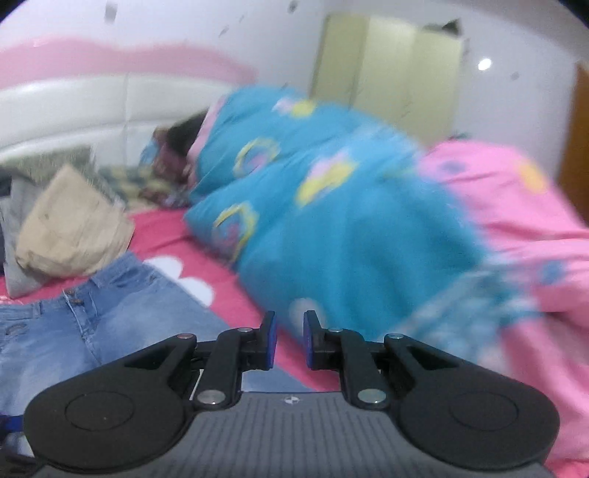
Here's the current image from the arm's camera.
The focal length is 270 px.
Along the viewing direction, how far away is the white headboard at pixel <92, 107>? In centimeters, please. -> About 64.1 centimeters
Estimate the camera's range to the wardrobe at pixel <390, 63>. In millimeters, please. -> About 1464 millimeters
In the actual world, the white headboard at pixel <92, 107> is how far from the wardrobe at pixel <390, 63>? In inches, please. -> About 69.3 inches
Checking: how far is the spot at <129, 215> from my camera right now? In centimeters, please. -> About 64.9 centimeters
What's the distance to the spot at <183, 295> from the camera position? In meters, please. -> About 0.442 meters
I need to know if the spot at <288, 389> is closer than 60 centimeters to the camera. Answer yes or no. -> Yes
